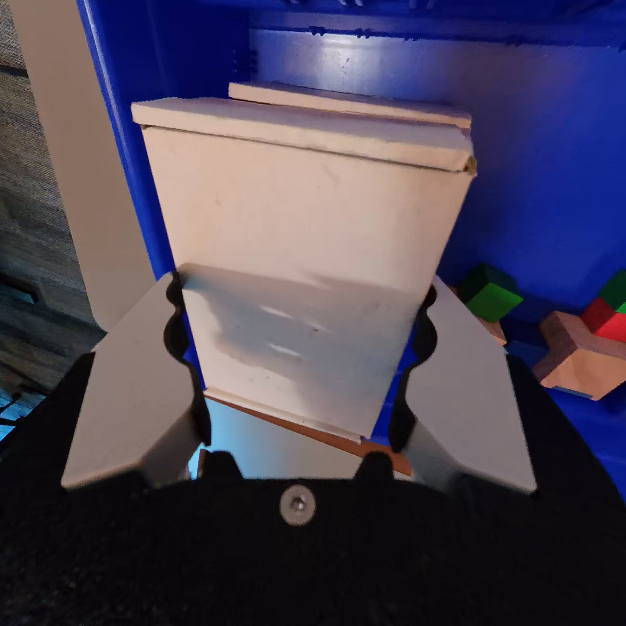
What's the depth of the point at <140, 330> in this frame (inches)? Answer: The camera is 3.6 in from the point at <140, 330>.
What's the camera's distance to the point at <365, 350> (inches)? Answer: Maybe 5.1 in.
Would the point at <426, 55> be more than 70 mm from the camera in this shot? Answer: Yep
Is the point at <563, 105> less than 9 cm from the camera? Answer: Nope
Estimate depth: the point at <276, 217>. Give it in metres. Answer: Estimated at 0.101 m.
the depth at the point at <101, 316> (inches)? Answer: I'd estimate 13.5 in.
